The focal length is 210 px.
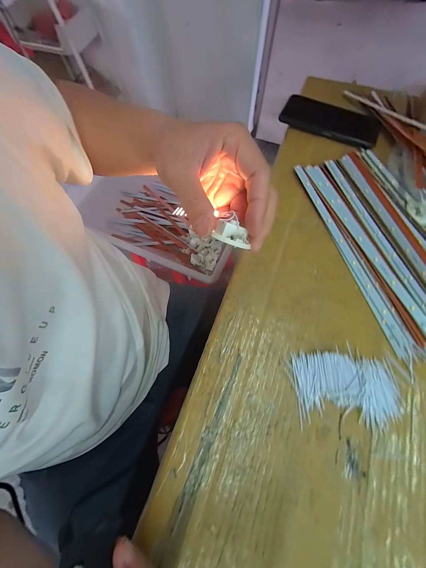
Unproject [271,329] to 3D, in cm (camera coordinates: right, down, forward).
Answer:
(6.8, 5.2, 24.6)

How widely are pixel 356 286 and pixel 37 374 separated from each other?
1.190 feet

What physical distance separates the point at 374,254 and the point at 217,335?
0.733 feet

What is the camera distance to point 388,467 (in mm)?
198

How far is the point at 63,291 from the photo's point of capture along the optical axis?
0.21 metres

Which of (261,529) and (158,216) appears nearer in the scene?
(261,529)

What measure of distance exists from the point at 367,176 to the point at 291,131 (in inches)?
6.03

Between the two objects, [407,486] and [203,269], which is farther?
[203,269]

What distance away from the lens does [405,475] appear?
0.20m

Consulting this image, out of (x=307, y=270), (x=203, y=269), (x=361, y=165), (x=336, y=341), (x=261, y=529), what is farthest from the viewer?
(x=203, y=269)

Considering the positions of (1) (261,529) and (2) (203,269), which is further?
(2) (203,269)

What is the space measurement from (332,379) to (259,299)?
11.0 centimetres

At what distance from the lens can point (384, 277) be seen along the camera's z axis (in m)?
0.26

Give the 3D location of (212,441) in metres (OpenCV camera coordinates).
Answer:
(0.000, 0.151, 0.205)

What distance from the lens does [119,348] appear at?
27.7 centimetres

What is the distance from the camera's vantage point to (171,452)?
20.3cm

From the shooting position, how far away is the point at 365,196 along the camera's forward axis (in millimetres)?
308

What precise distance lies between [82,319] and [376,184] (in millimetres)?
429

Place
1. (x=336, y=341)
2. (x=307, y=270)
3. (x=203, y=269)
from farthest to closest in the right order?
(x=203, y=269) > (x=307, y=270) > (x=336, y=341)

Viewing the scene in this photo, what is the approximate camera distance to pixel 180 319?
41.5 cm

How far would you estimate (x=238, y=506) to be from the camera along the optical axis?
187 mm

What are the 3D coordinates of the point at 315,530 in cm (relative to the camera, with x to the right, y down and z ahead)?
(8.7, 21.1, 18.3)

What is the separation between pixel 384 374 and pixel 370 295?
0.291ft
